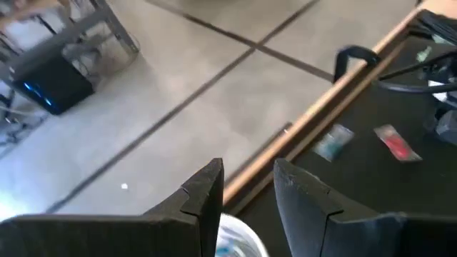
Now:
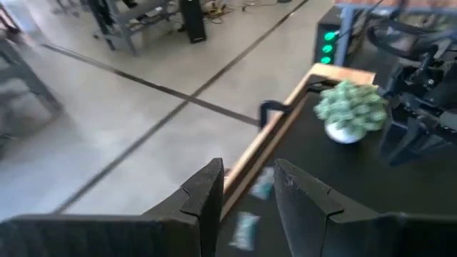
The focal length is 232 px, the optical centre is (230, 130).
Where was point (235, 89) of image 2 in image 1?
[308, 37]
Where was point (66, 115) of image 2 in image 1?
[142, 58]
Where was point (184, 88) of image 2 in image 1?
[252, 34]
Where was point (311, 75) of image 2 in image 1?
[419, 12]
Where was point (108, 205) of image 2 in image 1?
[173, 144]
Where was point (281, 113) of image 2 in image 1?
[364, 63]
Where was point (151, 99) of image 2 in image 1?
[217, 45]
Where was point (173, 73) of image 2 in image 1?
[241, 17]
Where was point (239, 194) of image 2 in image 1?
[299, 151]
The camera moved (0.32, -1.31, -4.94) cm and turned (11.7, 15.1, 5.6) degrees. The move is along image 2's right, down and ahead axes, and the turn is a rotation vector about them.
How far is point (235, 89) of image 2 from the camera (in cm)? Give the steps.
Match in image 1: (308, 37)
Lens distortion: small
With the camera's turn undone = (308, 37) rotated by (-11.7, -15.1, -5.6) degrees = (235, 88)
Shift in y = 88 - 89 = -1 px, too small to triangulate
Depth by eye ~ 235.4 cm
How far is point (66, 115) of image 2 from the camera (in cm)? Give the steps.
Match in image 1: (142, 58)
Lens distortion: small
With the camera's turn undone = (142, 58) rotated by (-11.7, -15.1, -5.6) degrees = (62, 114)
Shift in x = 62 - 66 = -4 px, too small to triangulate
Depth by eye ~ 243.2 cm
